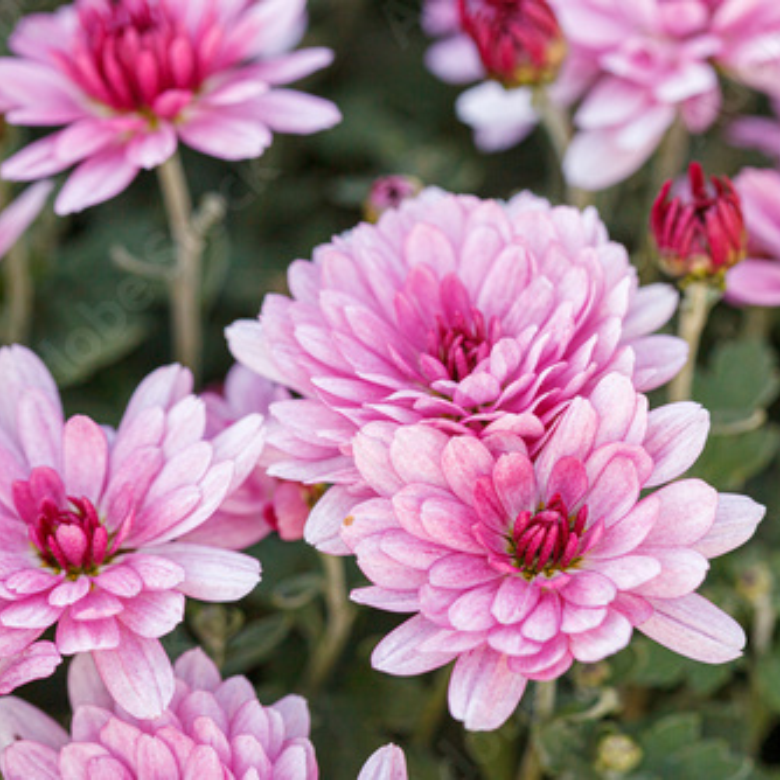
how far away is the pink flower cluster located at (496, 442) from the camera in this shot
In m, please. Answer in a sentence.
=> The range from the camera to the pink flower cluster located at (496, 442) is 0.203 m.
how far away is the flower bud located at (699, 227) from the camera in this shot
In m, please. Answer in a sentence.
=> The range from the camera to the flower bud located at (699, 227) is 0.230 m.
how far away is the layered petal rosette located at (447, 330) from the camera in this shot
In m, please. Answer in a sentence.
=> The range from the camera to the layered petal rosette located at (447, 330) is 0.214 m.
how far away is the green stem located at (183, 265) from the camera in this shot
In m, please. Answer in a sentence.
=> The range from the camera to the green stem located at (183, 265) is 0.270 m.
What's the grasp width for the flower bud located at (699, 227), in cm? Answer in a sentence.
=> For the flower bud located at (699, 227), the width is 1.1 cm.
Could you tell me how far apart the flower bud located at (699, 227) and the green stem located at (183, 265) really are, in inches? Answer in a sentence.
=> The distance from the flower bud located at (699, 227) to the green stem located at (183, 265) is 3.1 in.
